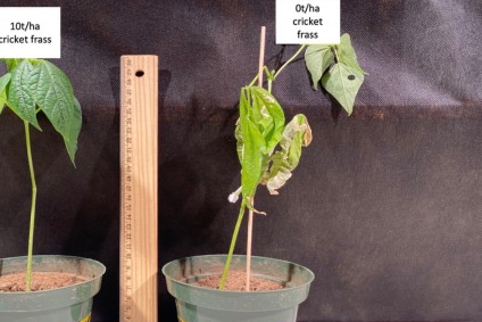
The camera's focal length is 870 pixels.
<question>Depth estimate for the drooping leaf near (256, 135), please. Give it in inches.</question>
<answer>Approximately 33.6 inches.</answer>
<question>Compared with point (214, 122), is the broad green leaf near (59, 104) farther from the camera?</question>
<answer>No.</answer>
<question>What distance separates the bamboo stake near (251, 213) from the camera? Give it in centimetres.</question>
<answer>Approximately 91.3 centimetres.</answer>
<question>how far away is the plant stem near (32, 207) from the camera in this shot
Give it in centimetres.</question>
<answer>Approximately 92.5 centimetres.</answer>
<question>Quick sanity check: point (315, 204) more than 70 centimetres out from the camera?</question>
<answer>Yes.</answer>
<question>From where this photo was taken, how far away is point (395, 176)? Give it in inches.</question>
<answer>Approximately 41.1 inches.</answer>
